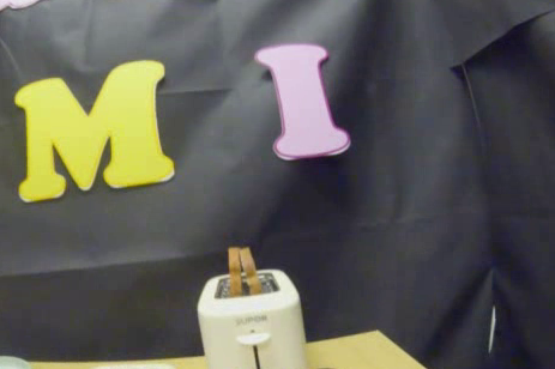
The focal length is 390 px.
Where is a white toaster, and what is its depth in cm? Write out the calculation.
Position in the image: (247, 322)
Edge pixels: (202, 335), (301, 319)
Size in the image = sqrt((301 - 202)^2 + (335 - 319)^2) = 100 px
Physical size ≈ 11.5 cm
Depth = focal length * physical size / size in the image = 390 * 11.5 / 100 = 44.9 cm
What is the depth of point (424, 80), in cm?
79.7
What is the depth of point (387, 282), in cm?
79.7
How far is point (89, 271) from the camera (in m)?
0.714
